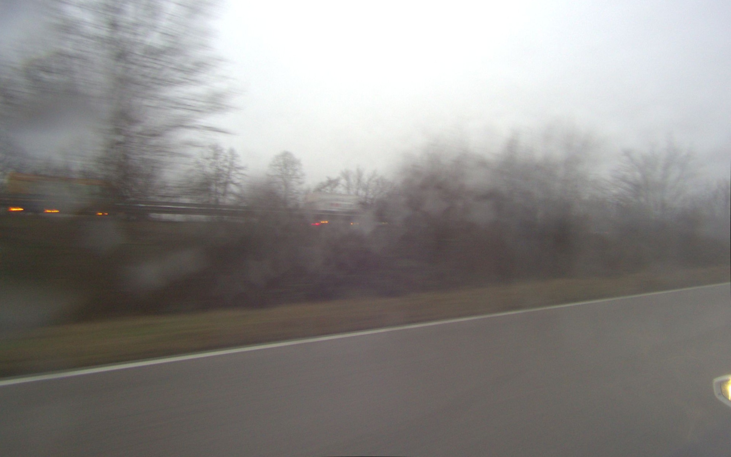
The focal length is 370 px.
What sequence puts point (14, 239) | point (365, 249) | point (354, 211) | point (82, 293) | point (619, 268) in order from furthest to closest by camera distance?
1. point (619, 268)
2. point (354, 211)
3. point (365, 249)
4. point (14, 239)
5. point (82, 293)

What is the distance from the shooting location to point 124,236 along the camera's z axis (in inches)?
330

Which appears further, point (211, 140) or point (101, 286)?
point (211, 140)

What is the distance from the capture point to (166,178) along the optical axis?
11.2m

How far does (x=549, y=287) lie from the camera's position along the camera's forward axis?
10.4 metres

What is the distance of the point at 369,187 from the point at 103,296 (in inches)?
470

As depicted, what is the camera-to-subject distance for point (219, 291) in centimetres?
909

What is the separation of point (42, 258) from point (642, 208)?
30599 mm

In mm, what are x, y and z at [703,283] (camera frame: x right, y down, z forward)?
(10595, 1601, 11863)

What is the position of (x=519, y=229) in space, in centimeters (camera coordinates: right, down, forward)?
(608, -6, 1512)

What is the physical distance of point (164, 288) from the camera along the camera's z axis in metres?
8.56

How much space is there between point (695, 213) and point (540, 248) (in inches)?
1037

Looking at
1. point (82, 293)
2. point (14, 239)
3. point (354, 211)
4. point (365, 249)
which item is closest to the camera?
point (82, 293)

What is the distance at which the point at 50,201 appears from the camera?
8.94 metres

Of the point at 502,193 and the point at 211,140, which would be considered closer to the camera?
the point at 211,140

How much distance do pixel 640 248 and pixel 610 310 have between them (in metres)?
15.6

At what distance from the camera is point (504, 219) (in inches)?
568

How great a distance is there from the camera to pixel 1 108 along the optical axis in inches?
309

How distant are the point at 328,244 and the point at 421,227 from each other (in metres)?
3.89

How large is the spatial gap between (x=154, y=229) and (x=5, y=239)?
2.98m

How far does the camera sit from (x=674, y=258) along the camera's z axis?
21648mm

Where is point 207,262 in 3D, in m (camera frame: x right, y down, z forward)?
(-3.90, 0.73, 9.10)

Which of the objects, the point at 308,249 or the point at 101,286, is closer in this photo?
the point at 101,286
